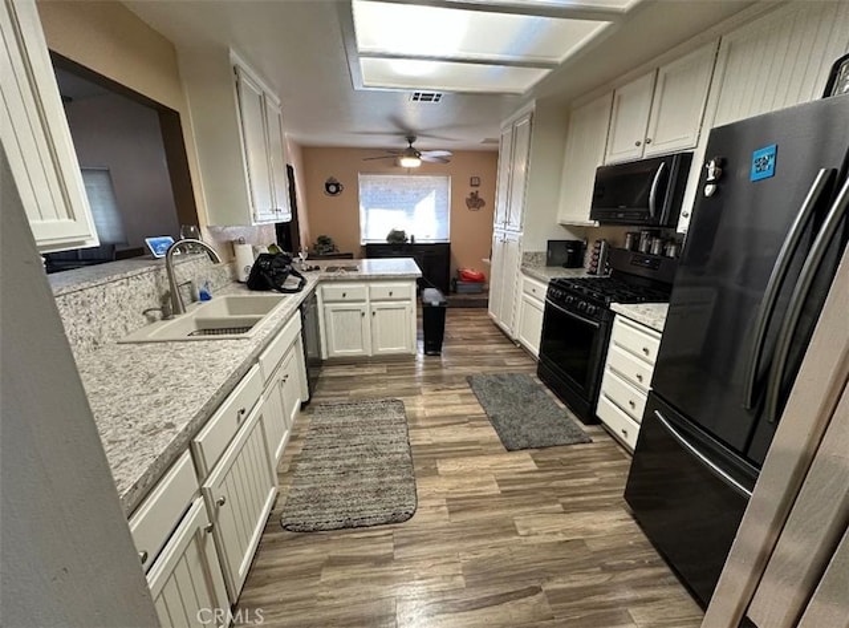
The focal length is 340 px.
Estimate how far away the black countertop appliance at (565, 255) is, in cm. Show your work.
Edges: (546, 253), (584, 253)
True span ≈ 38.4 cm
Apparent span = 584 - 546 = 38 px
Depth = focal length × true span / apparent span = 340 × 38.4 / 38 = 343.6 cm
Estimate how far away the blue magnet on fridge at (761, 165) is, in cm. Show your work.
Edges: (765, 146), (761, 180)
True span ≈ 10.4 cm
Apparent span = √((765 - 761)² + (180 - 146)²) = 34 px
Depth = focal length × true span / apparent span = 340 × 10.4 / 34 = 104.0 cm
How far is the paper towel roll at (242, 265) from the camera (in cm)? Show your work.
Edges: (243, 243), (245, 282)
True span ≈ 28.9 cm
Apparent span = √((245 - 243)² + (282 - 243)²) = 39 px
Depth = focal length × true span / apparent span = 340 × 28.9 / 39 = 251.9 cm
